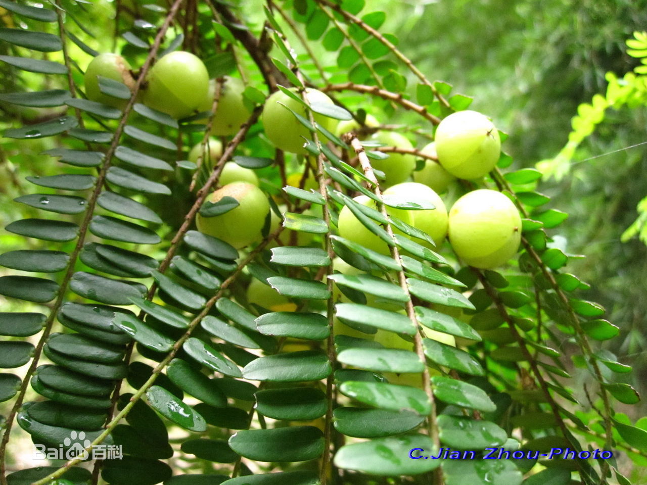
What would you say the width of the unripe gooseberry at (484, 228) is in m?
0.021
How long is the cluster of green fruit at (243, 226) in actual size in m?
0.129
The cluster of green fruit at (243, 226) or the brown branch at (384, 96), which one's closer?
cluster of green fruit
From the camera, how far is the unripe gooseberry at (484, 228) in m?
0.148
